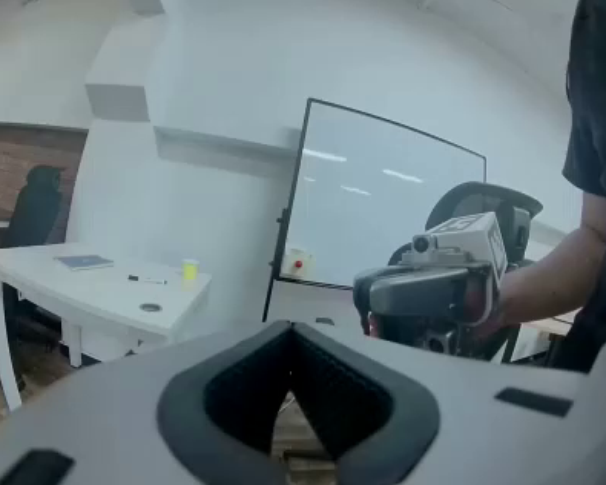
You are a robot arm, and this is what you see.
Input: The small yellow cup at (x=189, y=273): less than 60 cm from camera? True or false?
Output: False
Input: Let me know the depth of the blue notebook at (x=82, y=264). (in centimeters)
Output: Approx. 68.2 cm
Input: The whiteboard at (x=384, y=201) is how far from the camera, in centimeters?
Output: Approx. 110.4 cm
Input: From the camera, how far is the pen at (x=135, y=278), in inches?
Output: Approx. 29.8 in
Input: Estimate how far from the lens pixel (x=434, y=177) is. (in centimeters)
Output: Approx. 115.5 cm
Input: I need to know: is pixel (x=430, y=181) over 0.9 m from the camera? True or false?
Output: True
